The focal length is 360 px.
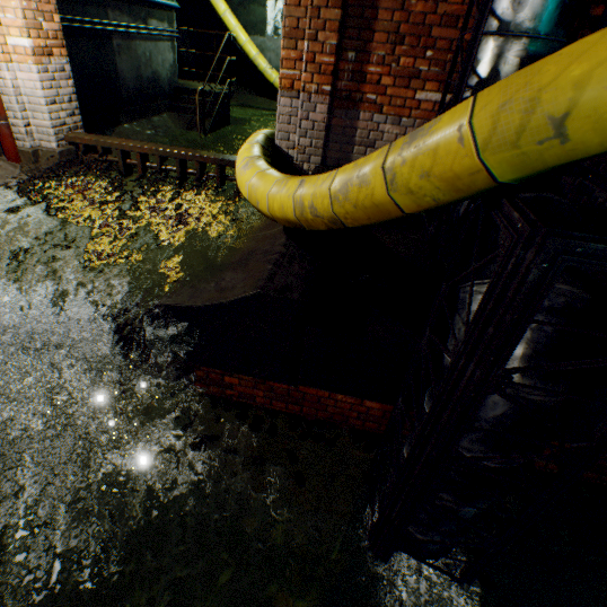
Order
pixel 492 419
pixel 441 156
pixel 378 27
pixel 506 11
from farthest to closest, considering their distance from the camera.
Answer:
pixel 378 27 > pixel 506 11 > pixel 492 419 > pixel 441 156

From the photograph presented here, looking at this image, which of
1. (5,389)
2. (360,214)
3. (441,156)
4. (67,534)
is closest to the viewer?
(441,156)

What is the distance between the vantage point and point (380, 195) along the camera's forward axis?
6.41ft

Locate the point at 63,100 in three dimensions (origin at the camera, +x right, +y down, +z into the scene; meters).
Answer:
(-3.42, -2.89, 4.97)

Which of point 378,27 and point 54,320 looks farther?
point 54,320

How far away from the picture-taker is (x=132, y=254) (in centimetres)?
419

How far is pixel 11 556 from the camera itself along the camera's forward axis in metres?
5.36

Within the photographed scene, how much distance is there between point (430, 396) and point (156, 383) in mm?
2887

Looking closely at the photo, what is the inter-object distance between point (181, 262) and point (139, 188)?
108 inches

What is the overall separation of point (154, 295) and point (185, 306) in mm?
383

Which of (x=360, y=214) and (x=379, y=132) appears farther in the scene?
(x=379, y=132)

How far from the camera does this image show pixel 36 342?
164 inches

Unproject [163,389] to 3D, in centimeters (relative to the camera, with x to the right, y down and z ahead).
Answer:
(-149, 91, 379)

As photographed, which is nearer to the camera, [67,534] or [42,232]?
[42,232]

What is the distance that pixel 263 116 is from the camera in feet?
39.2

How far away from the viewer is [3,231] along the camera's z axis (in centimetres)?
385

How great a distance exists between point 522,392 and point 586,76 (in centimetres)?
134

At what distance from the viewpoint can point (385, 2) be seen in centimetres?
352

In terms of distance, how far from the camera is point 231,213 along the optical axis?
4.90 metres

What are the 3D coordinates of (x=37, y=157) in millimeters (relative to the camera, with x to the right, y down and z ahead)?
(-3759, -2069, 4935)

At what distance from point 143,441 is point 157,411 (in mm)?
1160

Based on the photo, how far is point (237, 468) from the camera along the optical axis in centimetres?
455

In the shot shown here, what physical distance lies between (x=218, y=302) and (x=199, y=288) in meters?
0.43
